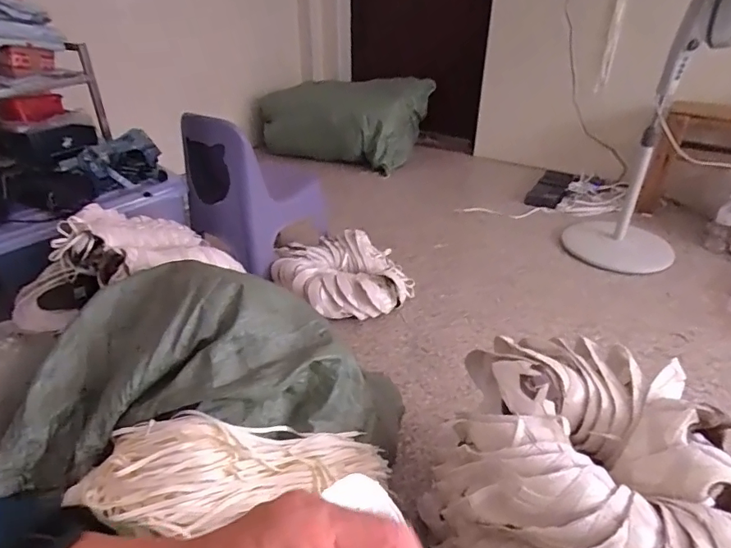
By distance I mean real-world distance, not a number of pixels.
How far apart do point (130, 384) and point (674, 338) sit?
138.6 cm

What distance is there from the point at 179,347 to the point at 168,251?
0.417m

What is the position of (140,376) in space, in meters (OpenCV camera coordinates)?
(-0.383, 0.175, 0.815)

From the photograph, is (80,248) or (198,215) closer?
(80,248)

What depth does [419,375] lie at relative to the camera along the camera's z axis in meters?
1.299

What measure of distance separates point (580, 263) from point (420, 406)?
2.980 feet

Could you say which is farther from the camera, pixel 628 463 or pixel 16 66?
pixel 16 66

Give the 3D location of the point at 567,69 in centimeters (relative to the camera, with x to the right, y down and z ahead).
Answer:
(90.3, -92.0, 224.6)

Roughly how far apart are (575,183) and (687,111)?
1.511 feet

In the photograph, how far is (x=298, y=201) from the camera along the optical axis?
147.3 cm

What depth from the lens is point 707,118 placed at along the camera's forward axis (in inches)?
70.90

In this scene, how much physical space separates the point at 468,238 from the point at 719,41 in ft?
3.044

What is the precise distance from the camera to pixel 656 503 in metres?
0.637

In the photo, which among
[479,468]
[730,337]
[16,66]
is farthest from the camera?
[16,66]

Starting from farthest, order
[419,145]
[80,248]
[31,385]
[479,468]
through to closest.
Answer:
[419,145] → [80,248] → [31,385] → [479,468]

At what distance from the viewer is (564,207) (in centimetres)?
201.7

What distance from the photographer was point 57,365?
0.878 meters

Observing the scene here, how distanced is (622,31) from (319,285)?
5.615 ft

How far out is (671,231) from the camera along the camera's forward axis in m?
1.910

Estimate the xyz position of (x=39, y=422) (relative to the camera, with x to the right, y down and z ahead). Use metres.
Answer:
(-0.573, 0.260, 0.832)

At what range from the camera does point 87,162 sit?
55.84 inches

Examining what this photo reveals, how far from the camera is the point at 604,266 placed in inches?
68.18

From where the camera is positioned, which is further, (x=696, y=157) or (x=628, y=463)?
(x=696, y=157)
